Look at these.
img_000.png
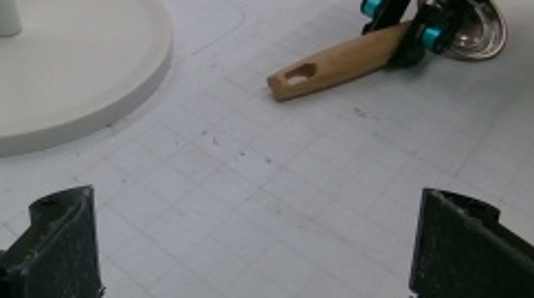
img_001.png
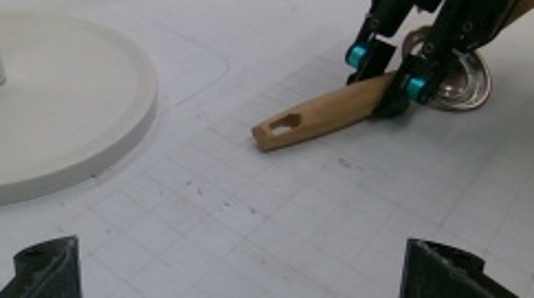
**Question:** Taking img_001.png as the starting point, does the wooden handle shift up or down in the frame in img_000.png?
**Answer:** Up

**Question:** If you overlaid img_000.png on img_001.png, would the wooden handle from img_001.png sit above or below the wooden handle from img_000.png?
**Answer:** Below

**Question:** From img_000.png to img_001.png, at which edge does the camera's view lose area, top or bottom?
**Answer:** Bottom

